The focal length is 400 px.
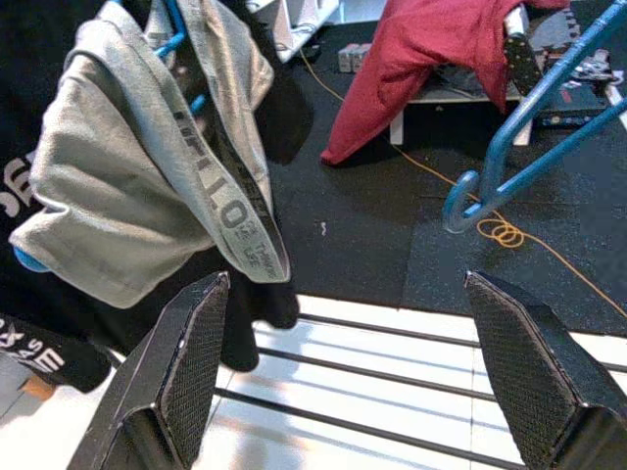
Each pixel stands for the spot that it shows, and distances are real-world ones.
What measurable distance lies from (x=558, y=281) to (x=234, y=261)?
0.920 metres

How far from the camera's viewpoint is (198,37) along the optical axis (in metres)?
0.267

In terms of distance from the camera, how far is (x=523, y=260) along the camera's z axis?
1.013 metres

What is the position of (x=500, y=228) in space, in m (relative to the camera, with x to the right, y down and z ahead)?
(0.521, 0.001, 1.111)

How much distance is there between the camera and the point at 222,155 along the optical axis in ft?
1.013

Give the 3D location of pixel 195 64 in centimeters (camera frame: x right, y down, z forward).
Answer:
(-8.5, -11.7, 28.1)

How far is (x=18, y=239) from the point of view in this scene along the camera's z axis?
0.225 metres

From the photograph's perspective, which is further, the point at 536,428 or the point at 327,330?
the point at 327,330

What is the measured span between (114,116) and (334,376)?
0.766 meters

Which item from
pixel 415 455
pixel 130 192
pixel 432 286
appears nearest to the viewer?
pixel 130 192

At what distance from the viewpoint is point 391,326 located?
3.102 ft

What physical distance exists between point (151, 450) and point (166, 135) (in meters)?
0.214

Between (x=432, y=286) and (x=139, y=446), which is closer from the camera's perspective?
(x=139, y=446)

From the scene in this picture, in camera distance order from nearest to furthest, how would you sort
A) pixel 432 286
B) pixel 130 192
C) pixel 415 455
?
pixel 130 192 < pixel 415 455 < pixel 432 286

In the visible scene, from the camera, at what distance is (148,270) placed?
291 millimetres

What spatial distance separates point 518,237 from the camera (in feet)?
3.524

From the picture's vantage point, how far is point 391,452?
2.407 ft

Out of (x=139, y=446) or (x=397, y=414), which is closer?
(x=139, y=446)

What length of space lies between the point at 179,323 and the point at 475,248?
1096 mm

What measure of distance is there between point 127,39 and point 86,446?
231 mm

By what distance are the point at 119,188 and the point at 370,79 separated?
1.138 meters

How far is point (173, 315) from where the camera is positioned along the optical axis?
8.8 centimetres

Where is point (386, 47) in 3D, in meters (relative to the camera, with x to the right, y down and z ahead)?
(0.218, -0.551, 1.203)
